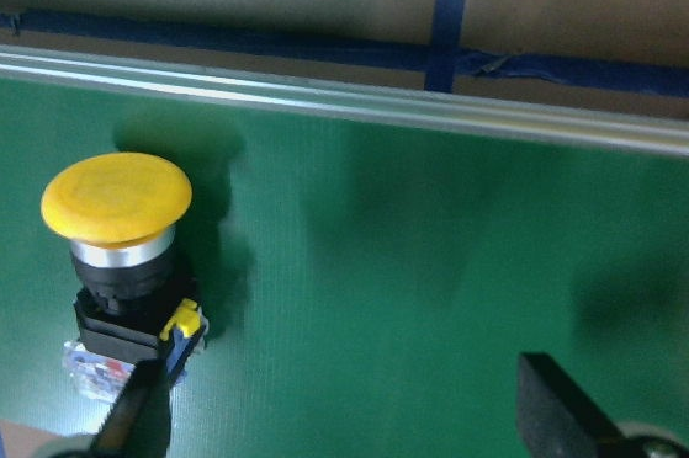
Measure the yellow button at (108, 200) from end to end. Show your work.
Actual span ≈ 4.0 cm
Endpoints: (42, 200), (190, 200)
Span in pixels = 190 - 42 = 148 px
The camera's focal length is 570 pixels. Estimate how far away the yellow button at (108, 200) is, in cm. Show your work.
Distance = focal length × actual span / span in pixels = 570 × 4.0 / 148 = 15.4 cm
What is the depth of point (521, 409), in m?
0.142
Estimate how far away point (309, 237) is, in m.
0.170
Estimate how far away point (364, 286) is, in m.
0.171
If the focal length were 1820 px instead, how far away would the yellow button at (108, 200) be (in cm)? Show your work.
Distance = focal length × actual span / span in pixels = 1820 × 4.0 / 148 = 49.2 cm
